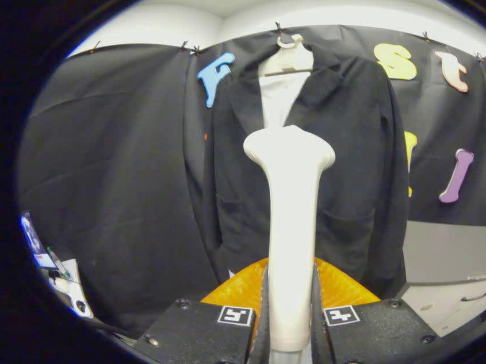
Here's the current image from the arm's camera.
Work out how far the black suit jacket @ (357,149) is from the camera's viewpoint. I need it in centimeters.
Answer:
27.0 cm
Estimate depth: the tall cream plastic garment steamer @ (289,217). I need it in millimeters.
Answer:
121 mm
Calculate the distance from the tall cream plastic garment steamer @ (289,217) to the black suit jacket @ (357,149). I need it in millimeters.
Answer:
239 mm
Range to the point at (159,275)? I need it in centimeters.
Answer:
93.2 cm
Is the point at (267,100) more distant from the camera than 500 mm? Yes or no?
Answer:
No
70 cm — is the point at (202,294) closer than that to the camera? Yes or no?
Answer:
No
